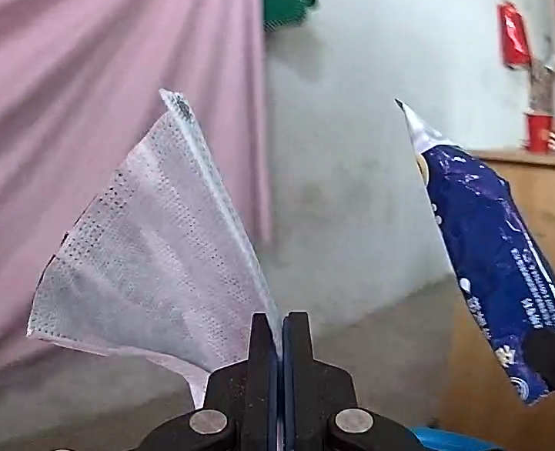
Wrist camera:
Input: From where this photo was taken, how far away is the white face mask seen at (155, 250)?
Output: The camera is 130 mm from the white face mask seen at (155, 250).
Input: What depth would a depth sensor at the camera report for the spot at pixel (129, 323)?
Output: 137 mm, roughly.
Input: Estimate depth: the spot at pixel (473, 17).
Output: 2051 mm, roughly.
Input: Which sits in front relative to the camera, the spot at pixel (397, 122) or the spot at pixel (184, 15)?
Output: The closer one is the spot at pixel (184, 15).
Input: Less than 1000 mm between the lens and the spot at pixel (518, 113)? Reply YES or NO.
Output: NO
